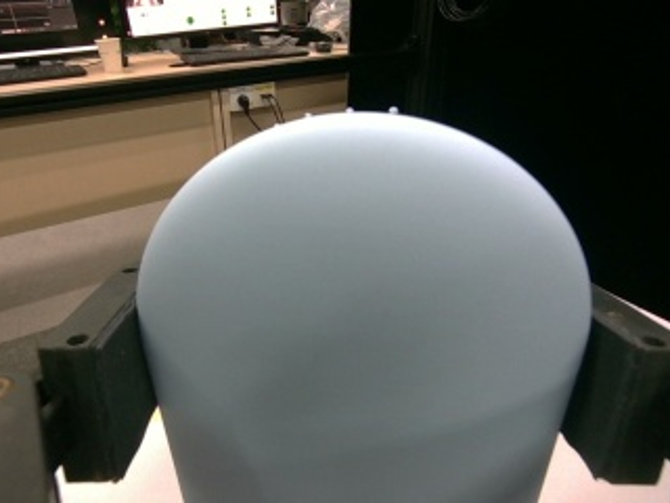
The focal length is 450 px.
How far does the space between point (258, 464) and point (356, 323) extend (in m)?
0.028

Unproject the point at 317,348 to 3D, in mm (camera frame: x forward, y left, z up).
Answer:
(68, 3, -15)

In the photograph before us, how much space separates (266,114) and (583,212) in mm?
1111

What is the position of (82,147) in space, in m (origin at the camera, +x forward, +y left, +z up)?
(1.393, 0.812, 0.334)

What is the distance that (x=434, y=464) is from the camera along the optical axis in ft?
0.233

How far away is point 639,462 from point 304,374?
55 millimetres

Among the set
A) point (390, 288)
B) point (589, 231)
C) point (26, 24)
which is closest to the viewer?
point (390, 288)

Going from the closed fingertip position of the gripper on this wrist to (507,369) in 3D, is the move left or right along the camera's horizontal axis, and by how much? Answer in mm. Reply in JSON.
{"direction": "right", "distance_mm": 24}

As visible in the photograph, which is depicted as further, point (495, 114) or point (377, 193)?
point (495, 114)

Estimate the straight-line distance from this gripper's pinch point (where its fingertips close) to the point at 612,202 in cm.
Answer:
113.0

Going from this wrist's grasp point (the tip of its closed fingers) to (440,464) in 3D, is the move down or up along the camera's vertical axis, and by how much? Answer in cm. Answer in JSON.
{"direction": "down", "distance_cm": 2.6}

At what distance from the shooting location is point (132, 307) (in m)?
0.078

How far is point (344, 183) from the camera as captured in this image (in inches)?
2.71

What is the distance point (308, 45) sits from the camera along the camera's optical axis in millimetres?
1832

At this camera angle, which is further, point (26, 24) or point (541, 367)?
point (26, 24)

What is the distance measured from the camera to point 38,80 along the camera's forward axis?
1.293m

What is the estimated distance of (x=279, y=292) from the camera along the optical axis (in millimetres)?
67

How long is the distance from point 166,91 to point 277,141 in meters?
1.055

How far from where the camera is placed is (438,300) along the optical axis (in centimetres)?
6.9

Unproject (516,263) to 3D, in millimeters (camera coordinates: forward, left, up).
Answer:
(71, -27, -2)

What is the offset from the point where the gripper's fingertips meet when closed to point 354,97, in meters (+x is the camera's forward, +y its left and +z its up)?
(1.348, -0.060, 0.500)

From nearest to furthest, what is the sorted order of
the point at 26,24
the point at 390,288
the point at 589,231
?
1. the point at 390,288
2. the point at 589,231
3. the point at 26,24

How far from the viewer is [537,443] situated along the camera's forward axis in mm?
76

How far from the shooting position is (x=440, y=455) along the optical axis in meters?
0.071

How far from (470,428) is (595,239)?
119.0 cm

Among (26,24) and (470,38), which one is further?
(26,24)

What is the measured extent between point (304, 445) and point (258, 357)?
1.6 centimetres
